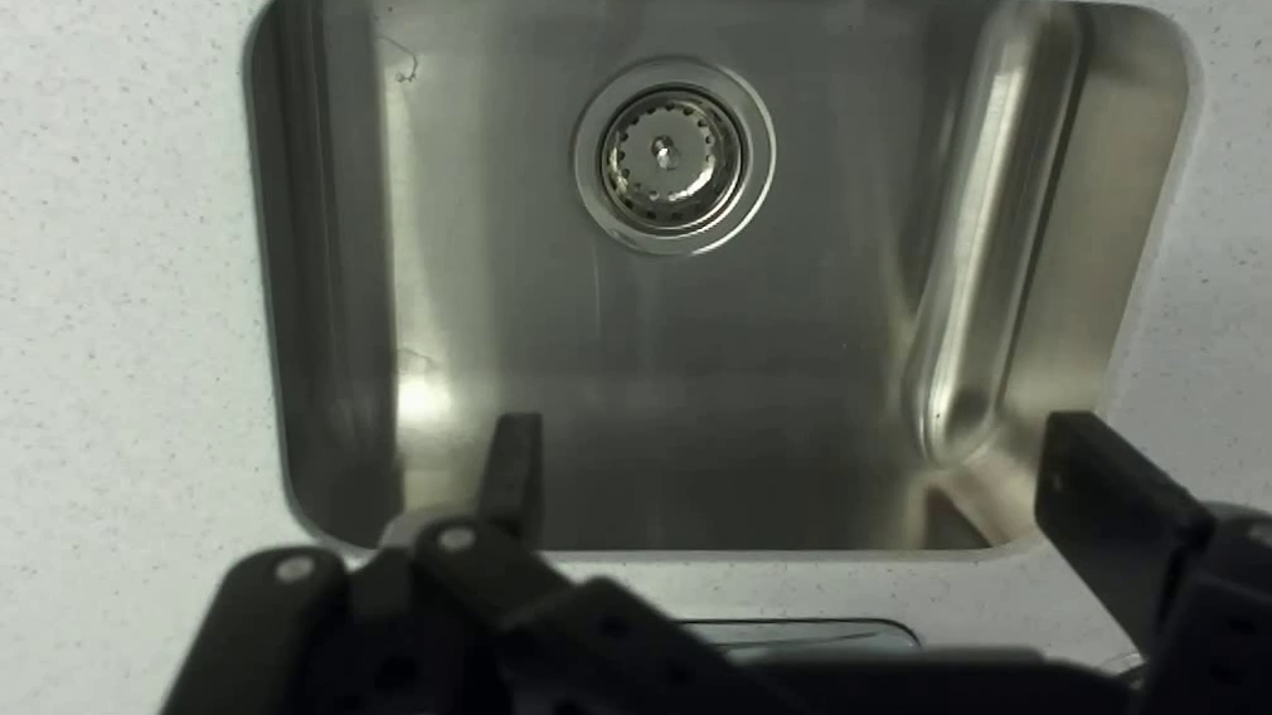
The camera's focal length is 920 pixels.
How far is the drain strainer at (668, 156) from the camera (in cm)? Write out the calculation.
Real size: about 11.6 cm
Edges: (574, 156), (772, 156)
Size in the image = 772 - 574 = 198 px
Depth = focal length * real size / size in the image = 920 * 11.6 / 198 = 53.9 cm
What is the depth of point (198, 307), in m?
0.382
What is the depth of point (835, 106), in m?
0.525
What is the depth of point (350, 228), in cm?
50.5
